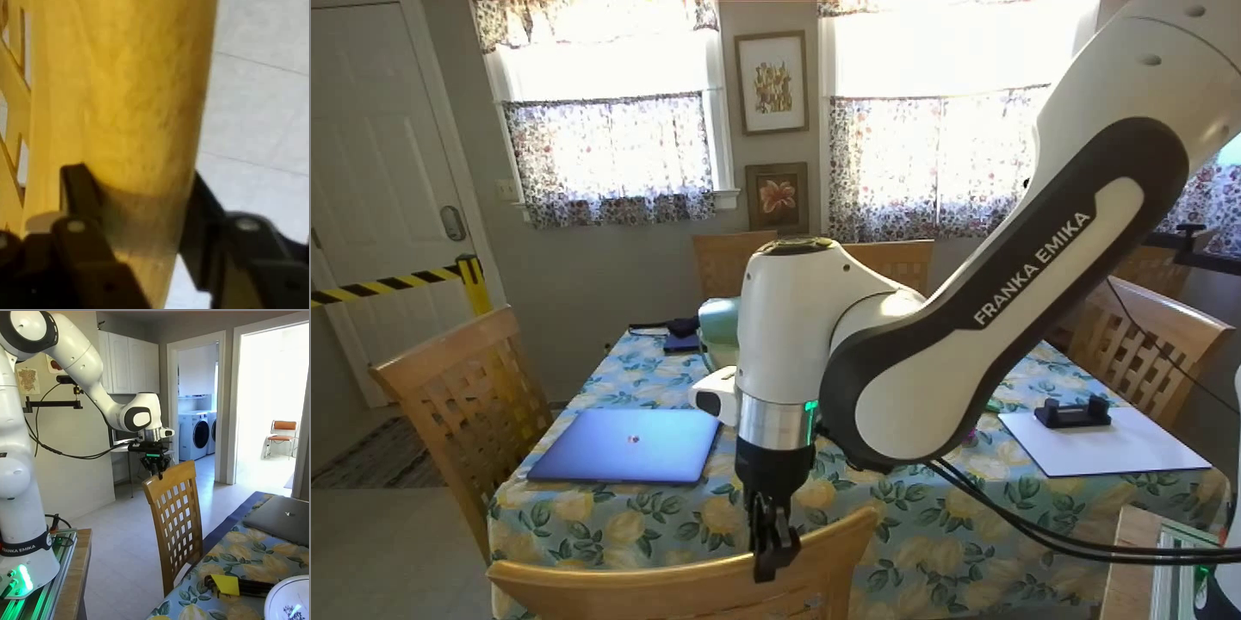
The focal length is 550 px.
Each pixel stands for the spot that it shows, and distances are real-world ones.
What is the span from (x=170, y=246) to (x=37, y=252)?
49 millimetres

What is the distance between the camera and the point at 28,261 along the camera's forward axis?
0.119m

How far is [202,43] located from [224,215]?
43mm

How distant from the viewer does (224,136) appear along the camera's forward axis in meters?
1.409

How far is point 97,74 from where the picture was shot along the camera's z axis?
14.5 centimetres

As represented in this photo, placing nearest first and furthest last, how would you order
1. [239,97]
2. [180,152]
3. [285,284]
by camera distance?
1. [285,284]
2. [180,152]
3. [239,97]

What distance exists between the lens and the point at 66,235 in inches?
4.81

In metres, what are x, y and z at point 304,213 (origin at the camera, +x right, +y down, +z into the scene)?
(0.387, 0.154, 1.589)

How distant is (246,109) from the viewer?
4.510 ft

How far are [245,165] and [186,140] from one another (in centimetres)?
133.6

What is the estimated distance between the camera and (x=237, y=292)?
0.395 ft

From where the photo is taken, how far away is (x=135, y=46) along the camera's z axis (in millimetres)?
137

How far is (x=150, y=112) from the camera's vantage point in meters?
0.143

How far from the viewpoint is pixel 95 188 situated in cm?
15.4

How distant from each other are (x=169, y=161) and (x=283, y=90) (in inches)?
49.37

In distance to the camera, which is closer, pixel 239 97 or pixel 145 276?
pixel 145 276

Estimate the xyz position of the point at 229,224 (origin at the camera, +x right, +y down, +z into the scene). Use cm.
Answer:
(1.7, 1.6, 13.4)

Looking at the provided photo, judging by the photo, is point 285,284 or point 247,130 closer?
point 285,284

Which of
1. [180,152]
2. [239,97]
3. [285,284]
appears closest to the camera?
[285,284]

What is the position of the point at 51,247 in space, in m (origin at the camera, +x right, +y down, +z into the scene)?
(-0.023, 0.021, 0.124)

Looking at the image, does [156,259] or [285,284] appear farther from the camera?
[156,259]

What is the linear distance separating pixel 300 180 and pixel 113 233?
1420mm
